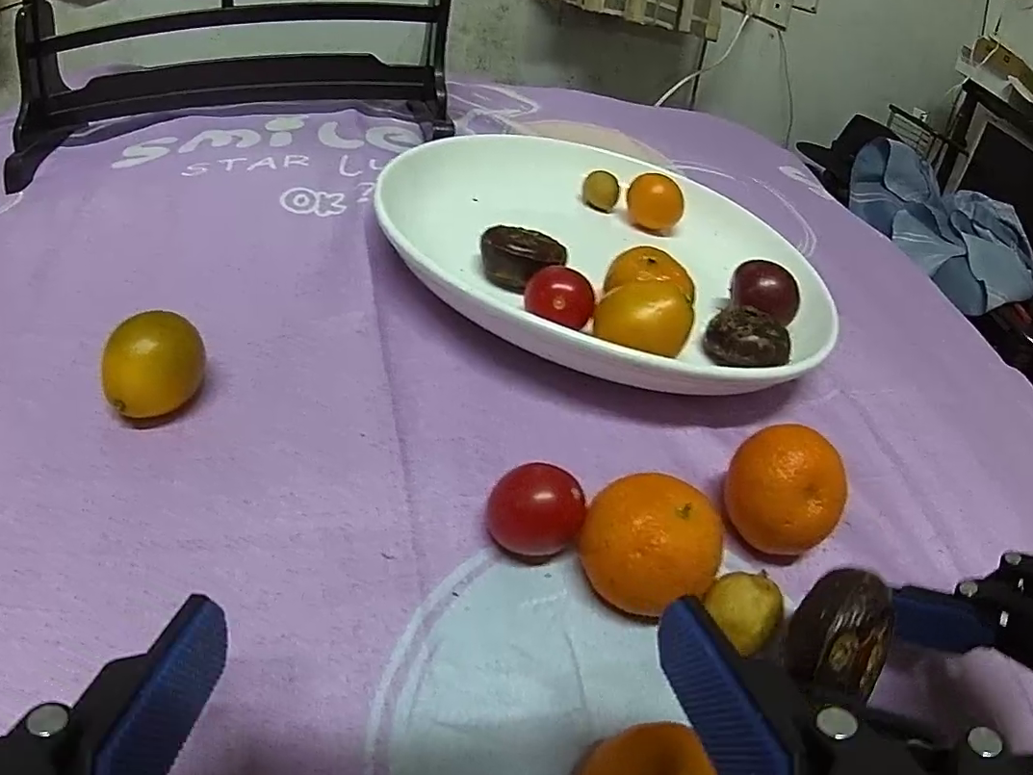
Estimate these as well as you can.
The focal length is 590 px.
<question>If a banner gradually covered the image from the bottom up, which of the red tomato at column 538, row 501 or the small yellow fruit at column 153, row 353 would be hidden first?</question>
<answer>the red tomato</answer>
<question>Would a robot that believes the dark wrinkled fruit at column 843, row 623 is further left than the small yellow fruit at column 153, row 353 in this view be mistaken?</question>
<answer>yes</answer>
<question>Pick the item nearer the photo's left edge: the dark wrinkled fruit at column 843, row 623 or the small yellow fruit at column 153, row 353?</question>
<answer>the small yellow fruit</answer>
